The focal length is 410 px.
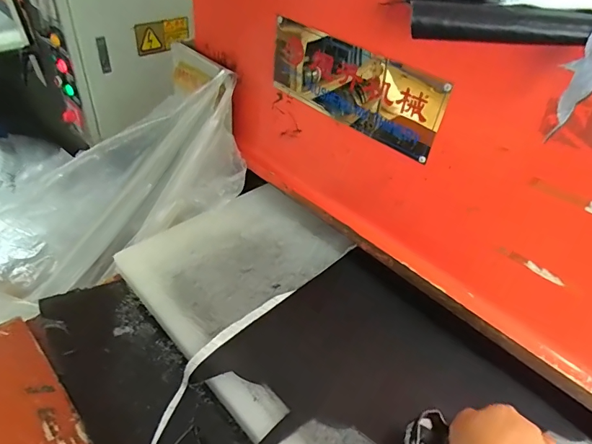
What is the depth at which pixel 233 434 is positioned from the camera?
1.563 feet

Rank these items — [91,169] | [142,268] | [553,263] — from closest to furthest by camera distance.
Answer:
[553,263]
[142,268]
[91,169]

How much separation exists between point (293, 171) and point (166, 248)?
0.787ft

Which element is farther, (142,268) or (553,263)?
(142,268)

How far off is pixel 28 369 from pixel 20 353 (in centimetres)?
2.7

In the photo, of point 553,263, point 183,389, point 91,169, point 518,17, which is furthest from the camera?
point 91,169

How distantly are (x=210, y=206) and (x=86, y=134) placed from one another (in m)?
0.693

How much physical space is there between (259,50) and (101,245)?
42.3 centimetres

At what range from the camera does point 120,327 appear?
0.565 meters

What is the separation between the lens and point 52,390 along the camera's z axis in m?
0.471

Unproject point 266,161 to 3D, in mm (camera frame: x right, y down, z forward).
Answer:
(-50, -103, 696)

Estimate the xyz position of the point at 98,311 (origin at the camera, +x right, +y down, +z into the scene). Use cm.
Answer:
(-27.4, 12.3, 56.7)

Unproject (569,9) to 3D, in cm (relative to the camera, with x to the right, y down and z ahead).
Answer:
(21.9, -17.0, 32.8)

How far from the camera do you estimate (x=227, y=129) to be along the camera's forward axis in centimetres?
68.7

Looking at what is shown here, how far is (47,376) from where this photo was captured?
0.484 metres

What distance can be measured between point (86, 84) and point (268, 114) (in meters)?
0.633

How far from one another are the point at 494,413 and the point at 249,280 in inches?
14.04

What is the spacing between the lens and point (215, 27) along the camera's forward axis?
0.678m

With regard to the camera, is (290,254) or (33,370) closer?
(33,370)

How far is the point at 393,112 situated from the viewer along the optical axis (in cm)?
50.9

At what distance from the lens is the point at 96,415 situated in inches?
18.44

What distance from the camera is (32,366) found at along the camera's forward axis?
485 mm

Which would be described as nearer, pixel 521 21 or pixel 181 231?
pixel 521 21
